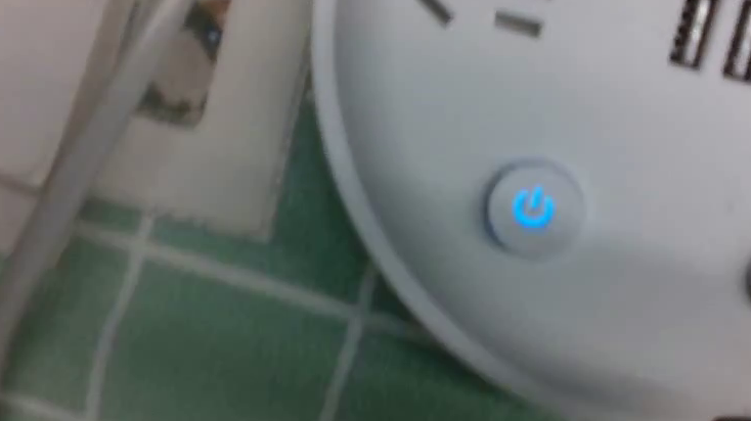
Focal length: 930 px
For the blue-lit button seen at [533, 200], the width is 1.6 centimetres.
